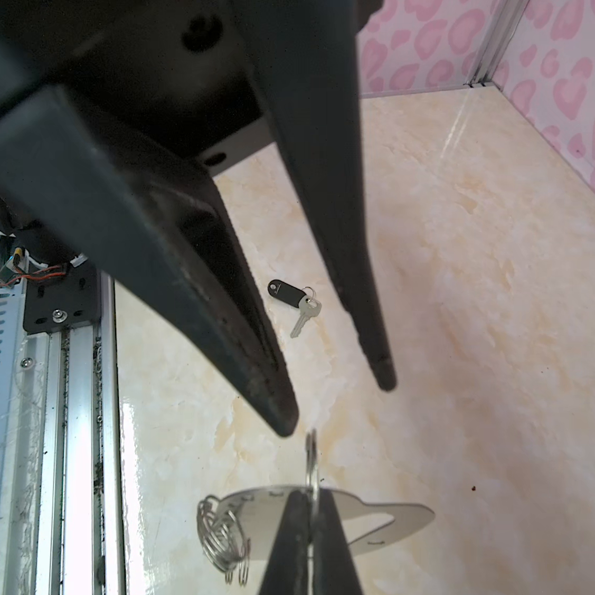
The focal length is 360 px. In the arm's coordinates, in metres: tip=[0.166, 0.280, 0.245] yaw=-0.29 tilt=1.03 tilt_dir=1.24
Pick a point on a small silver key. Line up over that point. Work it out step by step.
Small silver key: pixel (308, 303)
Where the gripper would land: (283, 536)
Error right in the picture ≈ 0.024 m
Error up in the picture ≈ 0.215 m
Picture right, in the arm's axes = (cos(yaw), sin(yaw)) = (cos(-0.29), sin(-0.29)) = (0.958, -0.286)
Picture up, in the arm's axes = (-sin(yaw), cos(yaw)) = (0.286, 0.958)
Move = error right · picture right + error up · picture up = 0.024 · (0.958, -0.286) + 0.215 · (0.286, 0.958) = (0.084, 0.199) m
New position = tip + move = (0.166, 0.280) + (0.084, 0.199) = (0.250, 0.479) m
Length of the move = √(0.084² + 0.199²) = 0.216 m
Already lined up (within 0.02 m)? 0.216 ≥ 0.02, so no
